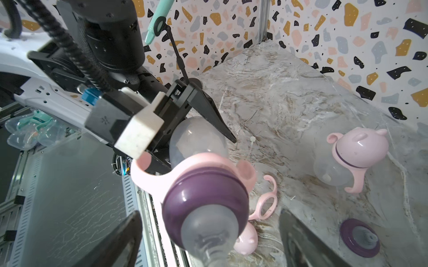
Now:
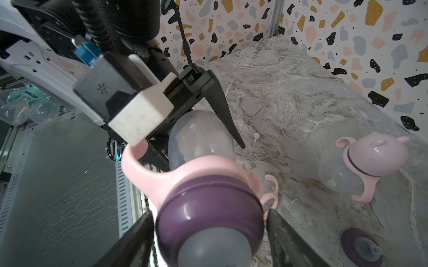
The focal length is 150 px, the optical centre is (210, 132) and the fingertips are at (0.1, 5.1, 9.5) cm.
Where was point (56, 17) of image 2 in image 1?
[62, 65]
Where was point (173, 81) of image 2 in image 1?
[163, 98]
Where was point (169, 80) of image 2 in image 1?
[159, 99]
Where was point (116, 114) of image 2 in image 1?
[118, 138]
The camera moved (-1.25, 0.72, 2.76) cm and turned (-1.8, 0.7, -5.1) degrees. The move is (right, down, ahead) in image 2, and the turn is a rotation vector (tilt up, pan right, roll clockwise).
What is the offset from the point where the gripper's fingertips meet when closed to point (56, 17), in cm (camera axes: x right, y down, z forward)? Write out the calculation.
Same point in image 1: (62, 65)
Lens distortion: small, but non-square pixels can throw off triangulation
Estimated depth ~ 15.0 cm
Right of the camera ~ -15.5 cm
Down from the camera ~ -10.8 cm
From the fingertips = (right, down, depth) - fingertips = (-15.5, -10.8, 15.0) - (0.1, 5.1, 9.5) = (-15.6, -15.9, 5.5) cm
Between the fingers? no
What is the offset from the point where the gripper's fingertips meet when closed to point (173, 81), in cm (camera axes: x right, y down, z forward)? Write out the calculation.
Same point in image 1: (163, 98)
Lens distortion: small
With the camera's turn undone = (163, 98) rotated by (1.8, -0.7, 5.1) degrees = (164, 89)
Shift in x = 164 - 173 = -9 px, too small to triangulate
Estimated depth ~ 15.9 cm
Right of the camera ~ -3.9 cm
Down from the camera ~ -5.1 cm
From the fingertips = (right, down, depth) - fingertips = (-3.9, -5.1, 15.9) - (0.1, 5.1, 9.5) = (-4.0, -10.2, 6.4) cm
Between the fingers? no
